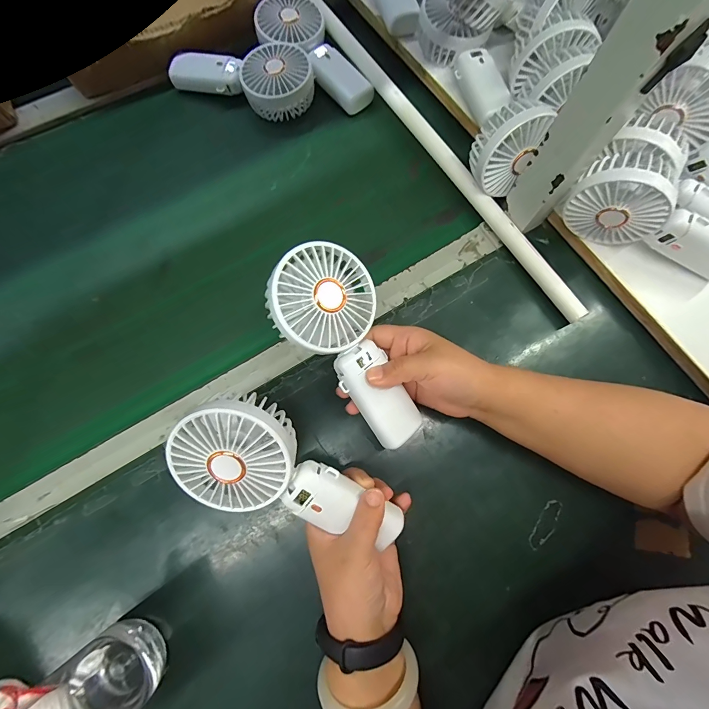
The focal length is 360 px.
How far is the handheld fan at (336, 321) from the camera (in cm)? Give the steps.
Endpoints: (277, 262), (423, 422)
Real size ≈ 18.9 cm
Size in pixels = √((423 - 277)² + (422 - 262)²) = 217 px
Distance from the camera = focal length × real size / size in pixels = 360 × 18.9 / 217 = 31.4 cm
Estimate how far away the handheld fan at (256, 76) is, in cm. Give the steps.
Endpoints: (172, 85), (313, 68)
Real size ≈ 18.0 cm
Size in pixels = √((313 - 172)² + (85 - 68)²) = 142 px
Distance from the camera = focal length × real size / size in pixels = 360 × 18.0 / 142 = 45.6 cm
